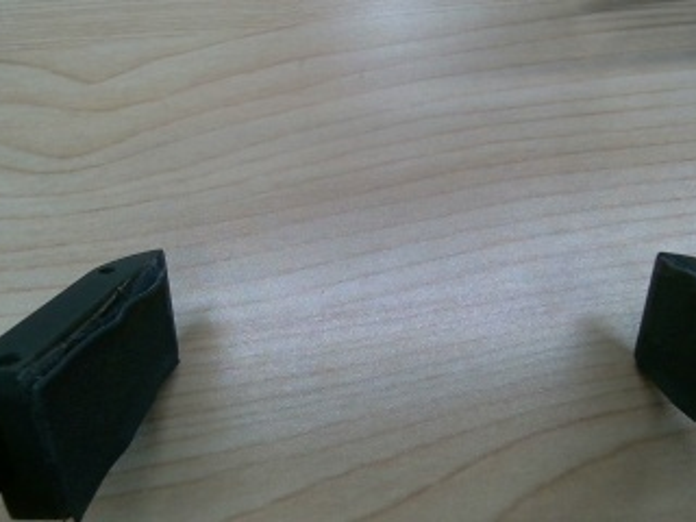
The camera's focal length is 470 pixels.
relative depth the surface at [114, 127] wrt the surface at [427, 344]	24 mm
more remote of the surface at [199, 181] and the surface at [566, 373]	The surface at [199, 181]
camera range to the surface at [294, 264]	107 mm
